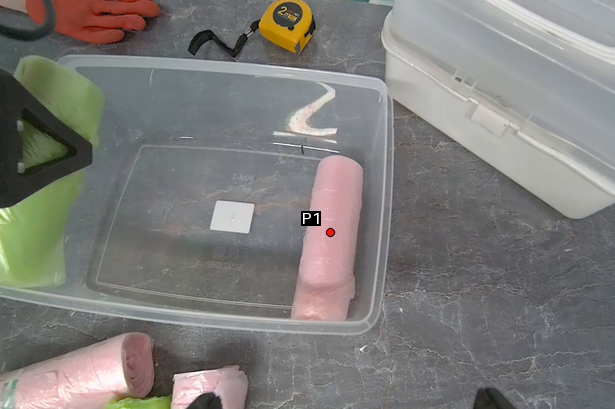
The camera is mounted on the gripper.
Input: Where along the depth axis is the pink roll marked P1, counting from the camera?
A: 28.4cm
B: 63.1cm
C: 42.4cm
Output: A
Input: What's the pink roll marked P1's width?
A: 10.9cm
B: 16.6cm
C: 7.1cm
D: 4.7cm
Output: D
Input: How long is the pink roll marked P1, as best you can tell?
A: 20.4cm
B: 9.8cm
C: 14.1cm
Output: C
